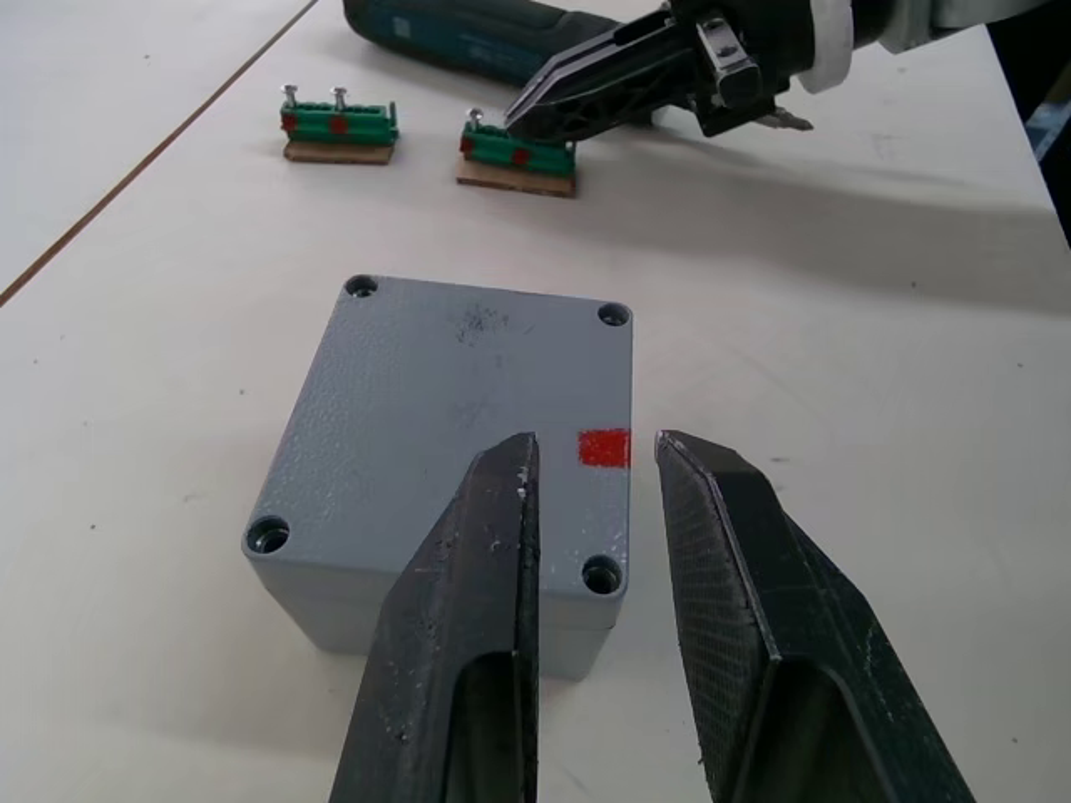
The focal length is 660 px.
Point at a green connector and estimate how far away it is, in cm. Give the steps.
Position in the image: (486, 143)
Edge pixels: (462, 131), (574, 170)
Size in the image = sqrt((574 - 462)^2 + (170 - 131)^2) = 119 px
Real size: about 4.8 cm
Depth = focal length * real size / size in the image = 660 * 4.8 / 119 = 26.6 cm
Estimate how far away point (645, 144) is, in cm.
29.8
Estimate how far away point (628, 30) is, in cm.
24.1
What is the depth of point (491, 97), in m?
0.311
